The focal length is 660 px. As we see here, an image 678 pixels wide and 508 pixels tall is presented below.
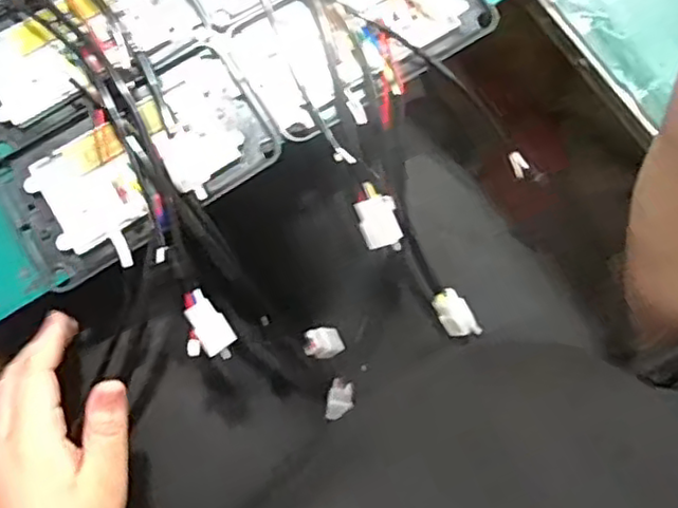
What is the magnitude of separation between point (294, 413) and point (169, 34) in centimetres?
29.3

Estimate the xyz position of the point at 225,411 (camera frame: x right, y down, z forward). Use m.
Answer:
(-0.081, 0.104, 0.484)

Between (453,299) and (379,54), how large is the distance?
0.171 meters

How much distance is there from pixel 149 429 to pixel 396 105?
265 millimetres

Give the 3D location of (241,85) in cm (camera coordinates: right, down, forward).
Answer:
(-6.1, -10.6, 39.7)

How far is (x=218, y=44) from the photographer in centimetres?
39.8

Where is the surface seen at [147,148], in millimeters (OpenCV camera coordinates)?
(-112, -62, 372)

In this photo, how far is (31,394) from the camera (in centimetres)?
36.8

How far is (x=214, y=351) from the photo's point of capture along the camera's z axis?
1.296 feet

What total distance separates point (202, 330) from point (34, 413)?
0.319ft

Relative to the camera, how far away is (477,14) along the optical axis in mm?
414

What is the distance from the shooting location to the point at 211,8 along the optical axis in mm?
399

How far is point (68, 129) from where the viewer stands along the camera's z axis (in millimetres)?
385

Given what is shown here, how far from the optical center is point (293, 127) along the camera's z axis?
397mm

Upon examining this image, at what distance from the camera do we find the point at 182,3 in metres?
0.398

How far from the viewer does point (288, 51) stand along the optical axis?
1.309 ft

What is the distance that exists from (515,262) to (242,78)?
0.240m

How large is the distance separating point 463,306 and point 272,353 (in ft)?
0.492
